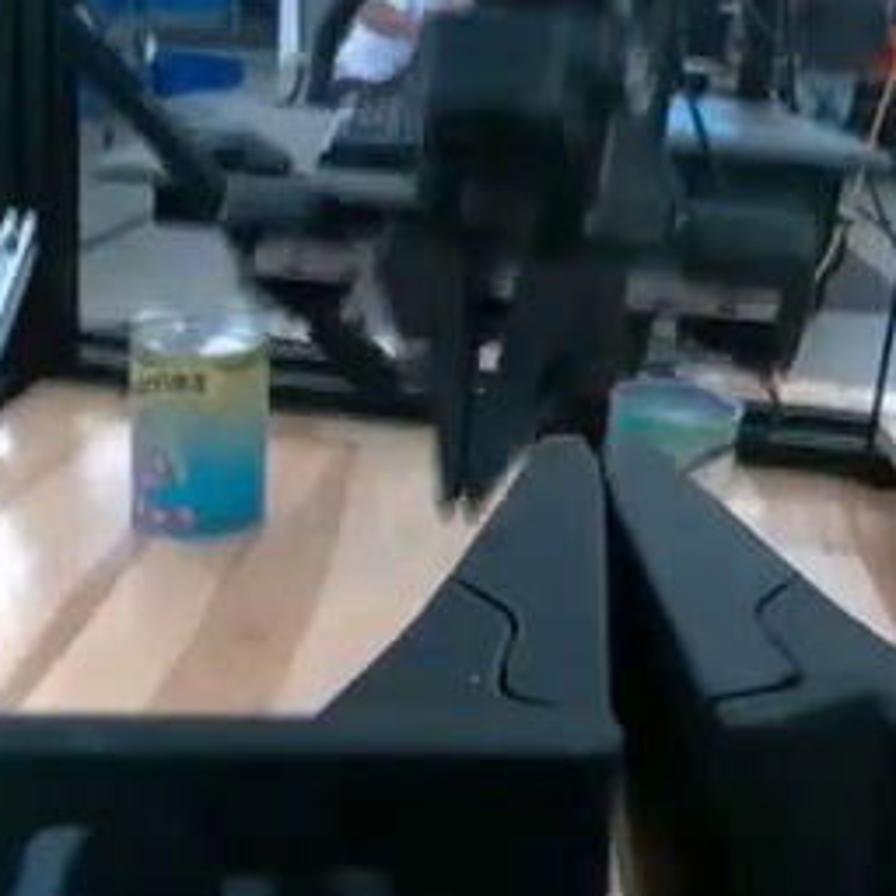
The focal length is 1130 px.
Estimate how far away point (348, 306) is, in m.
0.406
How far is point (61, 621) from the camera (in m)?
0.484
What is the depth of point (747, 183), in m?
1.176
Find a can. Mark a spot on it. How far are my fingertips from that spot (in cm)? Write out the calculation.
Where the fingertips would meet: pixel (581, 488), depth ≈ 10.9 cm
Can: pixel (197, 379), depth ≈ 53.9 cm
Forward = object depth − fingertip depth = 53.9 − 10.9 = 43.0 cm
Right of the fingertips ≈ -14.2 cm
Down from the fingertips ≈ 2.1 cm
Straight-line distance = √(forward² + right² + down²) = √(43.0² + (-14.2)² + 2.1²) = 45.3 cm
